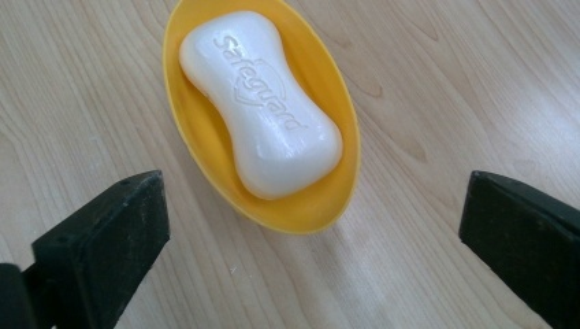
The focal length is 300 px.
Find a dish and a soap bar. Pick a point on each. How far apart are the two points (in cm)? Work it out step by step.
Dish: pixel (328, 199), depth ≈ 13.3 cm
Soap bar: pixel (260, 103), depth ≈ 13.0 cm
Gap across the image ≈ 5.2 cm
Depth gap = 13.3 - 13.0 = 0.3 cm
Total distance = √(gap across the image² + depth gap²) = √(5.2² + 0.3²) = 5.2 cm
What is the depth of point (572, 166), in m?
0.20
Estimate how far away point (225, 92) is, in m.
0.13
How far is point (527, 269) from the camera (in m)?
0.07
